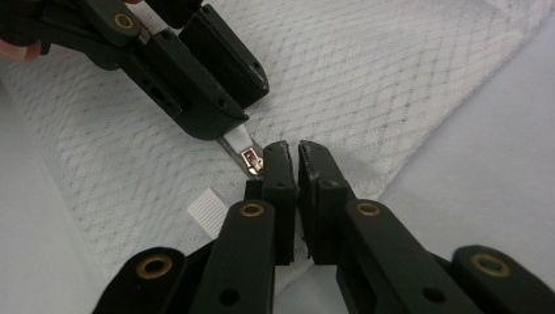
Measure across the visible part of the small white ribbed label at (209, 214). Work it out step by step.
Actual span ≈ 1.1 cm
Edges: (199, 225), (222, 202)
Apparent span = √((222 − 199)² + (225 − 202)²) = 33 px
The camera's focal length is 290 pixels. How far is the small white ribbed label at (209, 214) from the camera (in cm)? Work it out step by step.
Depth = focal length × actual span ÷ apparent span = 290 × 1.1 ÷ 33 = 9.7 cm
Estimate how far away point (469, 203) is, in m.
0.100
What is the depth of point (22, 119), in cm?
15.4
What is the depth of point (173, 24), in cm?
12.1
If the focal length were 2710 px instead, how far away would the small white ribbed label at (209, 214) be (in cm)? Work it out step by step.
Depth = focal length × actual span ÷ apparent span = 2710 × 1.1 ÷ 33 = 90.3 cm
